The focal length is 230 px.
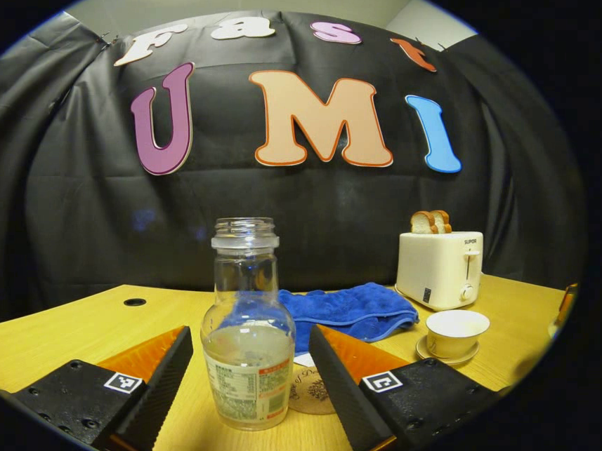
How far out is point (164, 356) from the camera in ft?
0.27

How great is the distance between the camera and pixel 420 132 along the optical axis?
0.55m

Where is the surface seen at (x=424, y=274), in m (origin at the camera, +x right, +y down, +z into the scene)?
(0.254, 0.106, 0.394)

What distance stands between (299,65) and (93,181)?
72.7 centimetres

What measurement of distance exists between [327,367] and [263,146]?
50.3 centimetres

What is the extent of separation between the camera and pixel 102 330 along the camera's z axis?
227 mm

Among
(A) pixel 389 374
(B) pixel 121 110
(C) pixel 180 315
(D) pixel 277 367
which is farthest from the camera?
(B) pixel 121 110

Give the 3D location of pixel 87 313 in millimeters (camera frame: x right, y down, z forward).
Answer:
(-427, 212, 269)

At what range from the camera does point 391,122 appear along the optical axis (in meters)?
0.55

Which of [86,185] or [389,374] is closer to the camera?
[389,374]

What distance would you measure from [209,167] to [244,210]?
5.69 inches

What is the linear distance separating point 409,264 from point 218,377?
46.9 centimetres

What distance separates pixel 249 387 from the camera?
98mm

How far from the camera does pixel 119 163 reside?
453 millimetres

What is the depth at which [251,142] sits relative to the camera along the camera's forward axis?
0.49 metres

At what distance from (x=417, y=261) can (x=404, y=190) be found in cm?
23.8

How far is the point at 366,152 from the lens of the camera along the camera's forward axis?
53.0cm

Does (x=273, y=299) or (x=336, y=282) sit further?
(x=336, y=282)

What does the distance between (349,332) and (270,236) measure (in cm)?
25.5

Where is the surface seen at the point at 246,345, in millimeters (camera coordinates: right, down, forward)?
(-26, 73, 102)

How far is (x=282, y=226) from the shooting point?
1.687 feet

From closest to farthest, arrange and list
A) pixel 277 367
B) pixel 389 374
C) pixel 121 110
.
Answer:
pixel 389 374 → pixel 277 367 → pixel 121 110

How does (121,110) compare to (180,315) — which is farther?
(121,110)
